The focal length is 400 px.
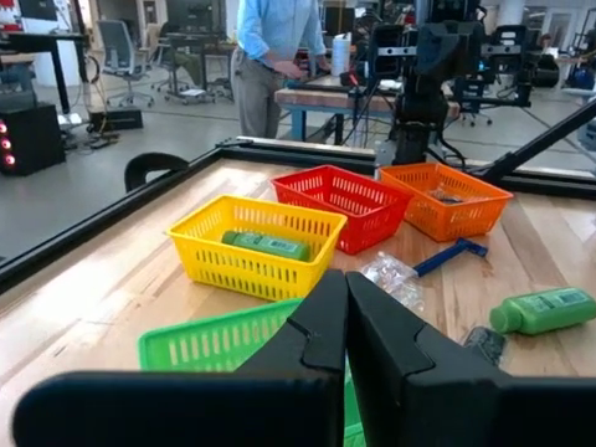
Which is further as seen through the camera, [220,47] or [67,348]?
[220,47]

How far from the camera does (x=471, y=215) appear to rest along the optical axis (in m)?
0.49

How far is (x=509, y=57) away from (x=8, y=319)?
62.0 cm

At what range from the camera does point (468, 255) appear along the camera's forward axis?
1.574 feet

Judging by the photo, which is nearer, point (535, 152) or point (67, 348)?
point (67, 348)

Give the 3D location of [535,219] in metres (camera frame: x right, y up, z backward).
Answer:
(0.352, 0.006, -0.584)

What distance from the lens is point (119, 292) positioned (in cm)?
39.2

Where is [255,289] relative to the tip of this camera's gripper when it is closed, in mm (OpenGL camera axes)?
(-53, -44, -277)

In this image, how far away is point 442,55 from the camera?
46.4 cm

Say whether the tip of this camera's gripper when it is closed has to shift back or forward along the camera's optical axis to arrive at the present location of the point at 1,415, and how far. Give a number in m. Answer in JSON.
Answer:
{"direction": "forward", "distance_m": 0.160}

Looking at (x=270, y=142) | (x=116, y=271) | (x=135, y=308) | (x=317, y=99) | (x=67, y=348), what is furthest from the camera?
(x=317, y=99)

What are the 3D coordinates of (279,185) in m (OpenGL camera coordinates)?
(-0.023, 0.048, -0.514)

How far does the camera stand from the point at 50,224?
2.34 meters

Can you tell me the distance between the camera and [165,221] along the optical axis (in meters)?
0.54

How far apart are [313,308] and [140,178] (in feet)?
2.08

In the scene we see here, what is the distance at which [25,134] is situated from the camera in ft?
9.87

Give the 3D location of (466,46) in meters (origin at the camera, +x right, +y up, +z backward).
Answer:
(0.192, 0.202, -0.454)

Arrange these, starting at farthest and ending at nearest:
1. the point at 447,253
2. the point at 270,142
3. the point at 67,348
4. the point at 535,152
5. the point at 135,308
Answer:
the point at 270,142, the point at 535,152, the point at 447,253, the point at 135,308, the point at 67,348

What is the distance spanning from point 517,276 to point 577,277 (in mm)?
70

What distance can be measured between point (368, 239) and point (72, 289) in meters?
0.32

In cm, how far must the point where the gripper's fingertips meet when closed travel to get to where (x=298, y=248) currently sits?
31.5

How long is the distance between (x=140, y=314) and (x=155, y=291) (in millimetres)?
36

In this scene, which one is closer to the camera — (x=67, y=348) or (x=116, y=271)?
(x=67, y=348)

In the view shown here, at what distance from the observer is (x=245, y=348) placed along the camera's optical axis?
0.932 ft

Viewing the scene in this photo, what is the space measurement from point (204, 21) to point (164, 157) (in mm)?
4399

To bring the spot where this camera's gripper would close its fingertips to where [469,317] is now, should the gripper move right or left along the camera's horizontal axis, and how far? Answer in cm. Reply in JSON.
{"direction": "right", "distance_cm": 14.9}

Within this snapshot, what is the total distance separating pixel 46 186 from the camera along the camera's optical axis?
2.88 metres
